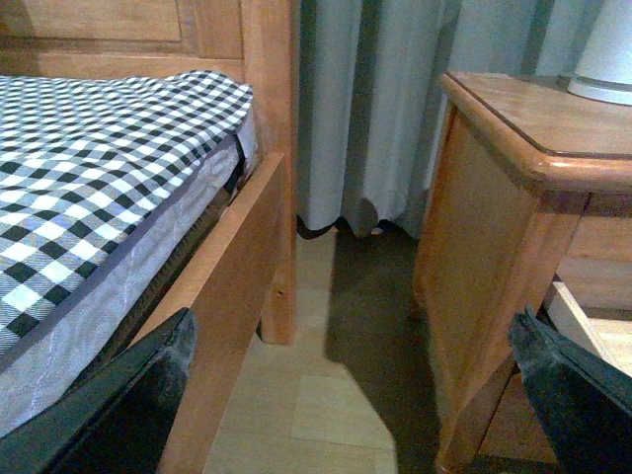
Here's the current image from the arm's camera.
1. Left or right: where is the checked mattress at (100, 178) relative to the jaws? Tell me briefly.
Easy: left.
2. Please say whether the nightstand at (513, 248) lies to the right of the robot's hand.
yes
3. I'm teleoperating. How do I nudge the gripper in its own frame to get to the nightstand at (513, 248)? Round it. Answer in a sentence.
The gripper should go 17 centimetres right, 11 centimetres down and 23 centimetres forward.
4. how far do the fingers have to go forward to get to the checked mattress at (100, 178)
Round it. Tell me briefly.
Around 15 centimetres forward.
